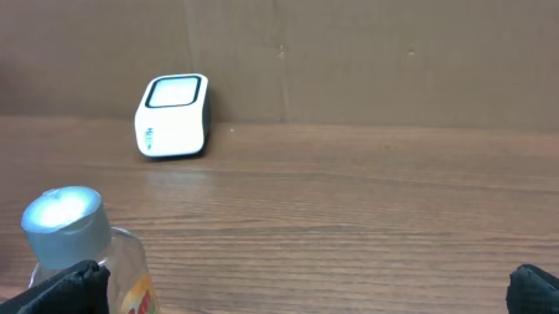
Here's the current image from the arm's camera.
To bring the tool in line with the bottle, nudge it left.
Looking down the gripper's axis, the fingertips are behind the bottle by 2.5 inches.
